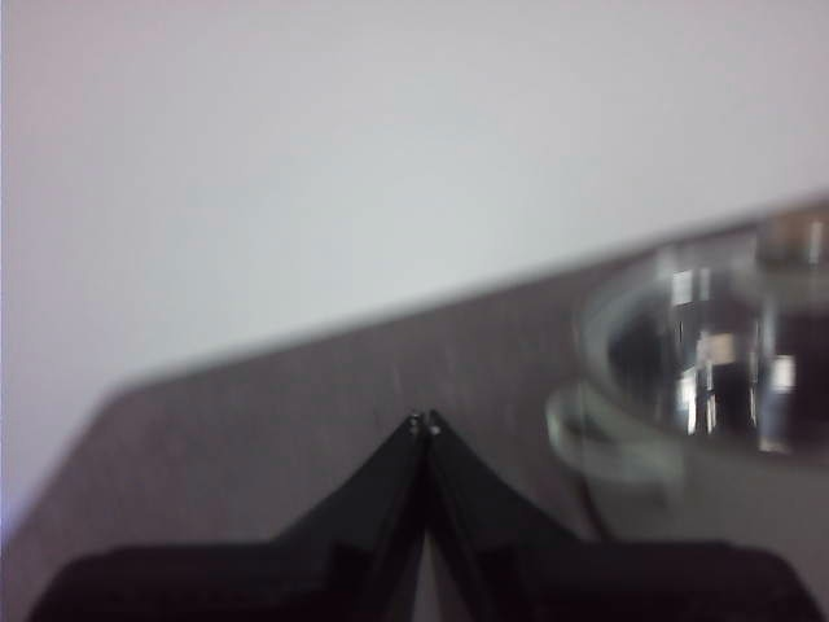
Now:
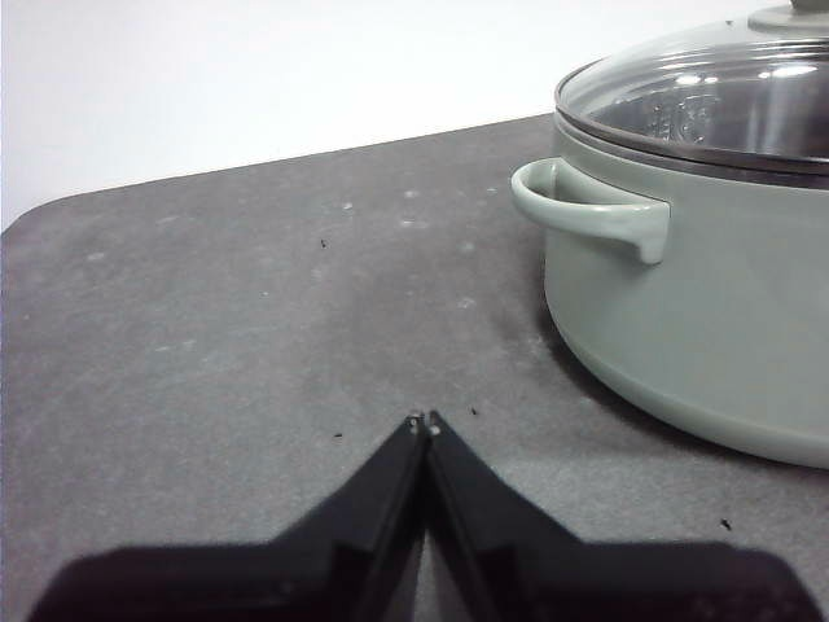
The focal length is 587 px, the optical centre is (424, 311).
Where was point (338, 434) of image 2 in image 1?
out of view
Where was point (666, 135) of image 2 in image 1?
[674, 348]
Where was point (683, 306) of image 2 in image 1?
hidden
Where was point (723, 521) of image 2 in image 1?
out of view
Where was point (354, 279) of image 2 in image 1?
hidden
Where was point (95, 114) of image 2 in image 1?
[168, 315]
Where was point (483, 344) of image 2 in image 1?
hidden
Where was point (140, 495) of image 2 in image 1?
out of view
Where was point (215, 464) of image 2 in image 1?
out of view
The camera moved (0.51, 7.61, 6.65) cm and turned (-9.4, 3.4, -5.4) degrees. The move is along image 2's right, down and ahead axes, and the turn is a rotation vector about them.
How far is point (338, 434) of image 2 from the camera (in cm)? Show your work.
Match in image 1: out of view, so can't triangulate
Depth by eye: about 31.3 cm
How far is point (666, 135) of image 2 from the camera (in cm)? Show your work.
Match in image 1: (674, 348)
Lens distortion: small
Corrected for the turn = (674, 348) rotated by (9.4, -3.4, 5.4) degrees = (634, 273)
Shift in y = 273 - 135 = 138 px
Pixels from centre = 273 - 311 = -38 px
Depth = (focal length * move down - pixels from centre * move ahead) / shift = (587 * 7.61 - (-38) * 6.65) / 138 = (4467.07 - (-252.7)) / 138 = 4719.77 / 138 = 34.2 cm
